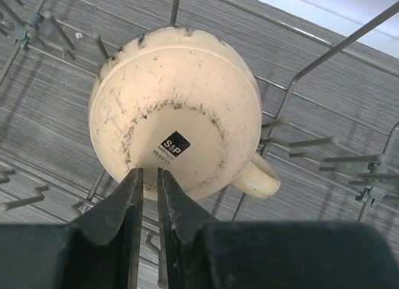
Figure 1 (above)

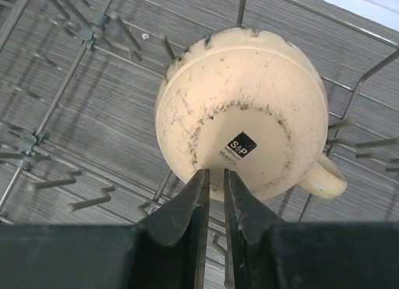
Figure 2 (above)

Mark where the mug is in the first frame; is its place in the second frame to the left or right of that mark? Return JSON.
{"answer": "right"}
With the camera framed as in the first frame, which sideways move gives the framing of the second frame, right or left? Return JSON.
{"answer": "left"}
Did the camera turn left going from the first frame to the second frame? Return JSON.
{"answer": "yes"}
